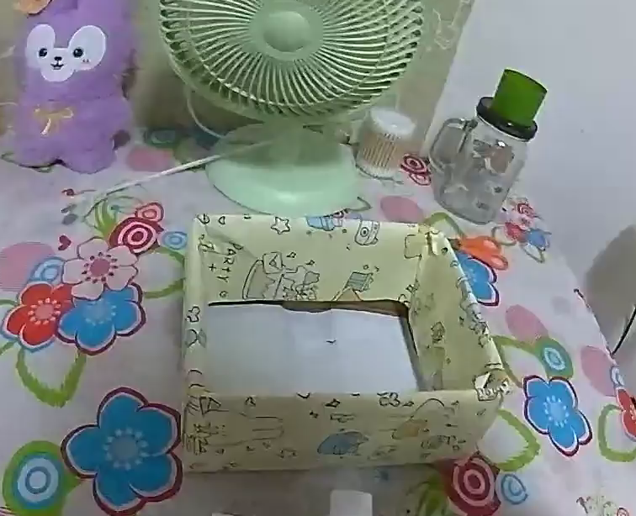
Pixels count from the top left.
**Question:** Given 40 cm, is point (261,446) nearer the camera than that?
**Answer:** yes

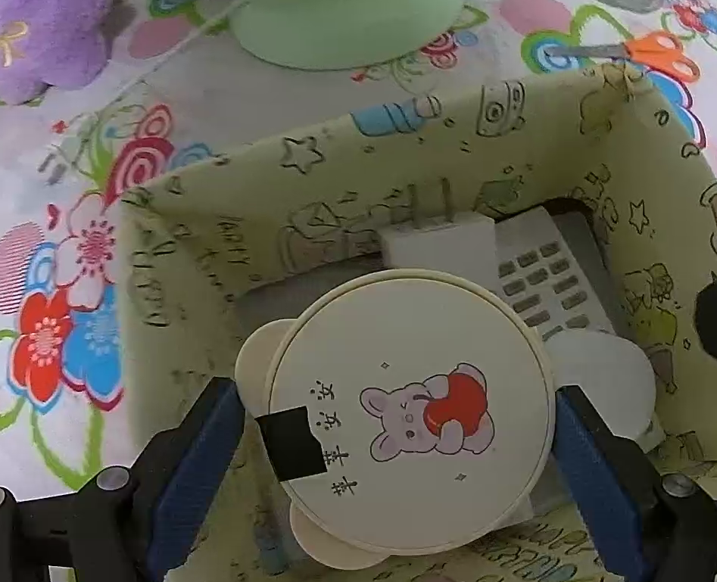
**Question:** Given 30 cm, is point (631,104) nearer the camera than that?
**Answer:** yes

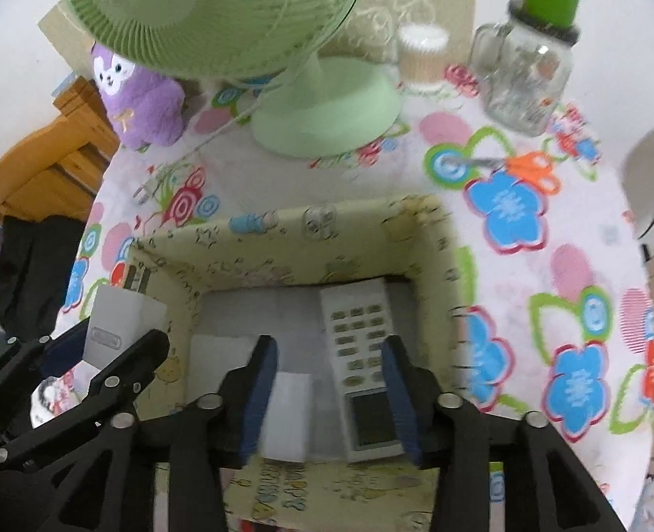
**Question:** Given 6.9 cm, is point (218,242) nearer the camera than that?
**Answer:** no

